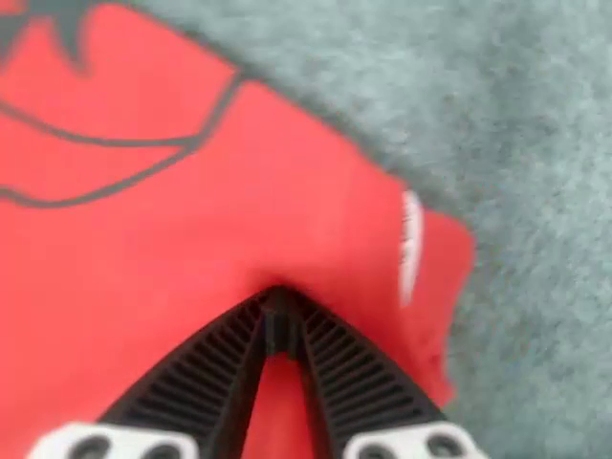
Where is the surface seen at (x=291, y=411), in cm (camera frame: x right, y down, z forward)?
(-0.7, 5.4, 12.9)

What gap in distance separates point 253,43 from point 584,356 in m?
0.164

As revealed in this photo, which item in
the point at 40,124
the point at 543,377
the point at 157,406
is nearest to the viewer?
the point at 157,406

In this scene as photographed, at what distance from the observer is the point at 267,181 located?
0.416 feet

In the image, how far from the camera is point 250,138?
12.6 cm

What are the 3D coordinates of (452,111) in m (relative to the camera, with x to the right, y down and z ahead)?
(0.046, -0.039, 0.144)

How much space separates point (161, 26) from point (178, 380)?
3.81 inches

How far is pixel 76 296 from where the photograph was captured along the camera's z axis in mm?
123

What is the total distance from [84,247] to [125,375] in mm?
39

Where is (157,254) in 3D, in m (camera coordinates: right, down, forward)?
(-0.046, 0.007, 0.125)

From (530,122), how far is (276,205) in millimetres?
93

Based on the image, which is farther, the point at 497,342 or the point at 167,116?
the point at 497,342

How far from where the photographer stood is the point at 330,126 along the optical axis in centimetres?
13.5

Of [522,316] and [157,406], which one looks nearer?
[157,406]

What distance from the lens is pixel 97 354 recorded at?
0.125 m

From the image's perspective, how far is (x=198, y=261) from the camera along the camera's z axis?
127 mm

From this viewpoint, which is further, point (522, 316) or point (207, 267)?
point (522, 316)

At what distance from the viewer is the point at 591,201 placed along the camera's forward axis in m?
0.158

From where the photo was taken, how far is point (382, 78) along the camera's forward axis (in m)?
0.138

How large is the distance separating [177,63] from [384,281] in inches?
3.45

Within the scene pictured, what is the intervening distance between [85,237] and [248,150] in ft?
0.170

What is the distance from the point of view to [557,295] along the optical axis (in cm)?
16.0

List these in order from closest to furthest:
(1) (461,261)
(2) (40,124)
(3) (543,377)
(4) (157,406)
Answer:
(4) (157,406), (2) (40,124), (1) (461,261), (3) (543,377)
